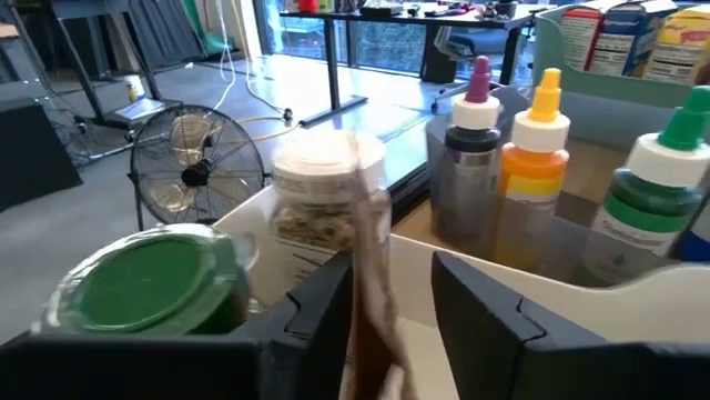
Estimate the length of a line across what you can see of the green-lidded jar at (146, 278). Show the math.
Real size ≈ 4.2 cm
Endpoints: (63, 278), (246, 278)
Apparent size = 246 - 63 = 183 px
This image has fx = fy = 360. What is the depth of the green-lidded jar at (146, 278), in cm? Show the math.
Depth = focal length × real size / apparent size = 360 × 4.2 / 183 = 8.3 cm
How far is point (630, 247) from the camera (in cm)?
17.1
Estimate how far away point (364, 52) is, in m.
3.792
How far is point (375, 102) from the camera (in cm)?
311.7
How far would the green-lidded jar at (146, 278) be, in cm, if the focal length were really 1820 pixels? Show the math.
Depth = focal length × real size / apparent size = 1820 × 4.2 / 183 = 41.8 cm
